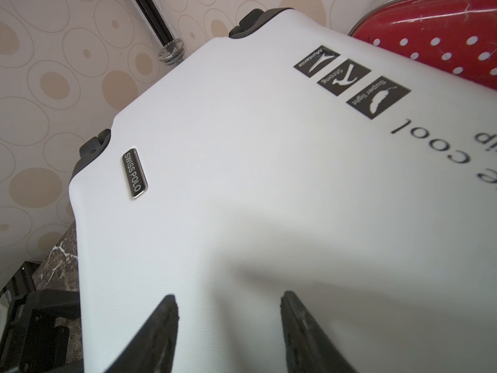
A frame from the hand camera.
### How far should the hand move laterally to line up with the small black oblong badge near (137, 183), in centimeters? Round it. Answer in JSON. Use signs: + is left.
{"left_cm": 8}

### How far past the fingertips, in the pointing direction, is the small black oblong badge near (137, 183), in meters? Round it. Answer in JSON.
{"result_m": 0.10}

